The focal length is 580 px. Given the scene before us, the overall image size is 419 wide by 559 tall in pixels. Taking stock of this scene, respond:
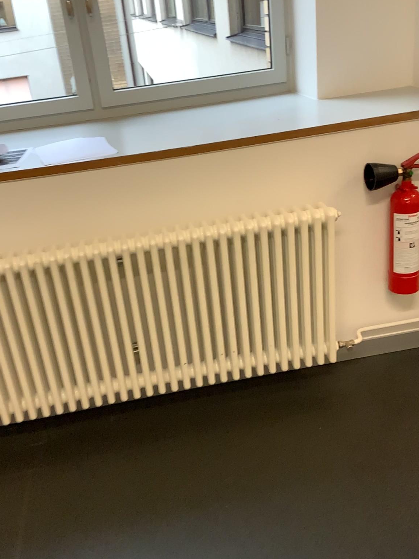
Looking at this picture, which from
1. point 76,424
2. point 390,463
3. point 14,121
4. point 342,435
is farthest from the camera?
point 14,121

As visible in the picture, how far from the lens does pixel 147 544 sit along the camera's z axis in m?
1.68

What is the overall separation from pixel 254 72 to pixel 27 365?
163 centimetres

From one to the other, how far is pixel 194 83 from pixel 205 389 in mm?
1361

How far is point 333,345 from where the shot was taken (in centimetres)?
218

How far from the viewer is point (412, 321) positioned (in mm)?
2357

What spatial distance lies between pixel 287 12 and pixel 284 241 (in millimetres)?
1162

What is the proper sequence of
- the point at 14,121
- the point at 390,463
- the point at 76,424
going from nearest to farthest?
the point at 390,463
the point at 76,424
the point at 14,121

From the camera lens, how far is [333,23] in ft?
7.43

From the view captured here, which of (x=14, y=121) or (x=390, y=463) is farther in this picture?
(x=14, y=121)

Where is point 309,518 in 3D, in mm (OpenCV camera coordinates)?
(288, 690, 1716)

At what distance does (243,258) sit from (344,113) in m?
0.67

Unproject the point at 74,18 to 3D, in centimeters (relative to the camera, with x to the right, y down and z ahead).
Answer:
(-56, -108, 233)

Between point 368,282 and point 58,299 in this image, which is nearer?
point 58,299

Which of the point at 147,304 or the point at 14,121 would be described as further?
the point at 14,121

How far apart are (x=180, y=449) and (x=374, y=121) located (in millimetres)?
1310

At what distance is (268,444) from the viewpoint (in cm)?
200

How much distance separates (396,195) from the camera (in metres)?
2.02

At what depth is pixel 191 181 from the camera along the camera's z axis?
1.96m

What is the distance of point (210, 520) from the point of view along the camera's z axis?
5.71 feet

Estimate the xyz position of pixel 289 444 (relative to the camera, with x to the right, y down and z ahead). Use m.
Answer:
(0.27, 0.56, 1.99)

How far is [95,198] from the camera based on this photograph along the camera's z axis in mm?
1930

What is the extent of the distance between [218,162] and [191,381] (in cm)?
82
